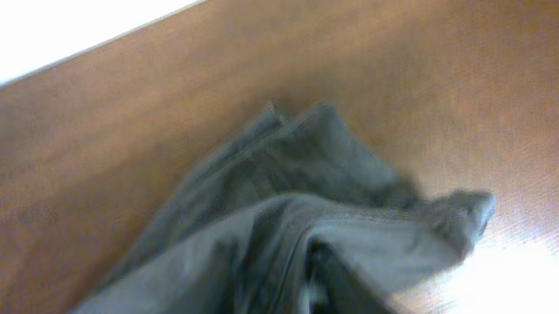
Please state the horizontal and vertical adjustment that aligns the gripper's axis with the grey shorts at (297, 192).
0.6 in to the right; 2.7 in down.
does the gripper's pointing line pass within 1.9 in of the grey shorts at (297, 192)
Nope.
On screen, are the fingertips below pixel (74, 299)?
Nope.
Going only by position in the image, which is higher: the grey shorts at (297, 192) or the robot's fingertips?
The grey shorts at (297, 192).
